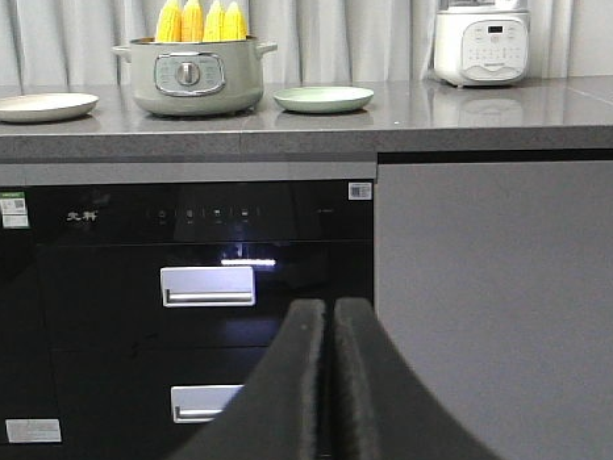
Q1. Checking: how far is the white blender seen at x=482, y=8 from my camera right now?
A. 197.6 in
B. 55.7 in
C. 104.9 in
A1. B

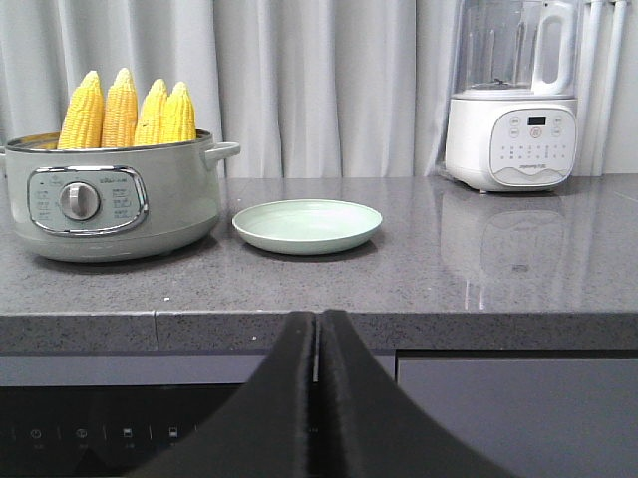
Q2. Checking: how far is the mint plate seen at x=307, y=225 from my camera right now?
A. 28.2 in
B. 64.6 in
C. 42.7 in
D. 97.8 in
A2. A

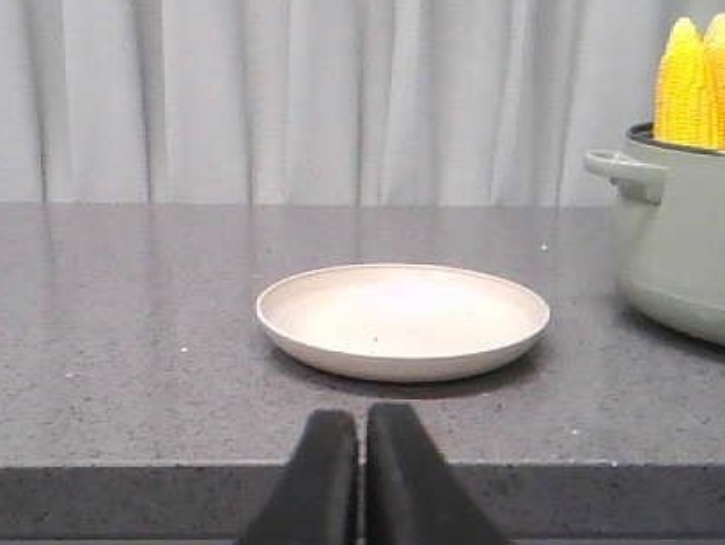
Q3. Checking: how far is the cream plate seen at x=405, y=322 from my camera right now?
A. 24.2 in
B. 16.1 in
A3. A

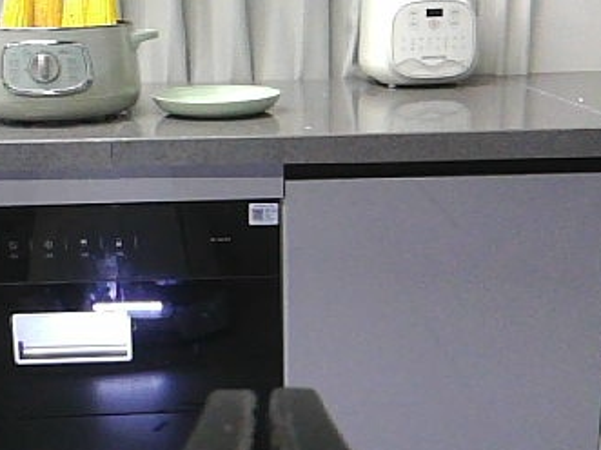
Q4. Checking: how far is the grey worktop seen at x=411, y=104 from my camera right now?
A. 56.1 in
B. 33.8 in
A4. A

